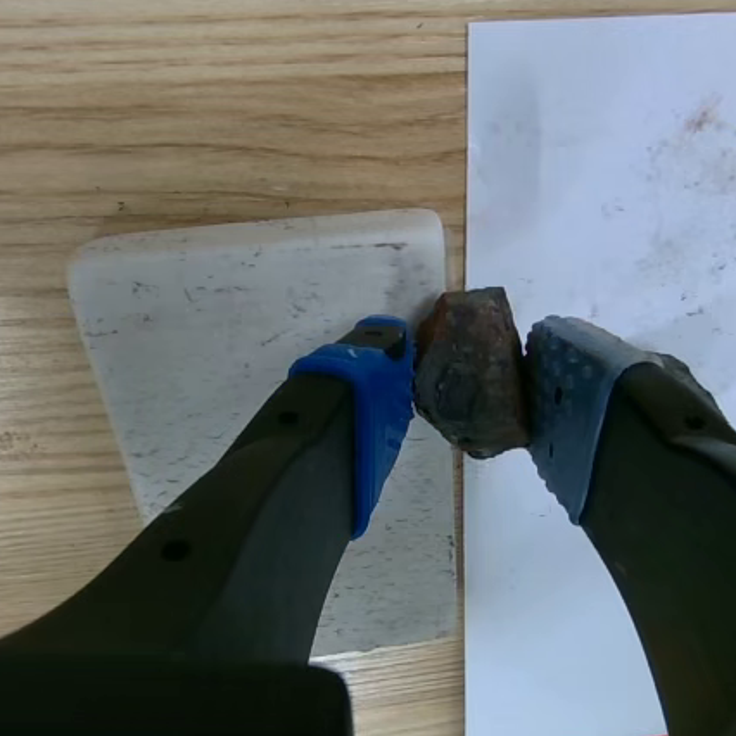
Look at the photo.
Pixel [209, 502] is 5.2 centimeters above the table.
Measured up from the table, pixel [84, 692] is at 8.5 centimeters.
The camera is 12.0 centimeters above the table.
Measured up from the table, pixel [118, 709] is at 8.7 centimeters.
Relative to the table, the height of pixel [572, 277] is 0.0 centimeters.
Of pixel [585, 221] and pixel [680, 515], pixel [680, 515] is higher.
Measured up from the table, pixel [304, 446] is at 4.0 centimeters.
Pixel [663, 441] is 4.5 centimeters above the table.
